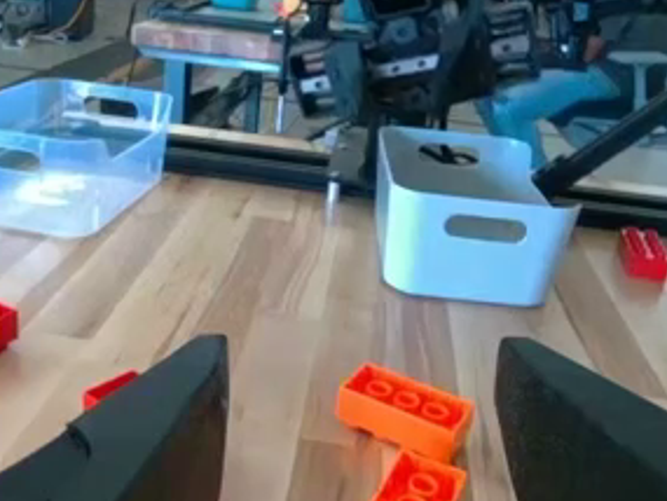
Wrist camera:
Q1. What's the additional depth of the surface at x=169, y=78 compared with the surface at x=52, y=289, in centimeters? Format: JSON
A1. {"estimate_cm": 131.0}

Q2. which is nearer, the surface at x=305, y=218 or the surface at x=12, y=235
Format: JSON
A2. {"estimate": "surface at x=12, y=235"}

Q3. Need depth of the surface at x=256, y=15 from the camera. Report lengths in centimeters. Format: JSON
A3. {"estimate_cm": 202.0}

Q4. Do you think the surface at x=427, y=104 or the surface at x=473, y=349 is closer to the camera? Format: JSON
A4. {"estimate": "surface at x=473, y=349"}

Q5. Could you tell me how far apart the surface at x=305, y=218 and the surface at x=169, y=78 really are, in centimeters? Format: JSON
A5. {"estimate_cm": 125.9}

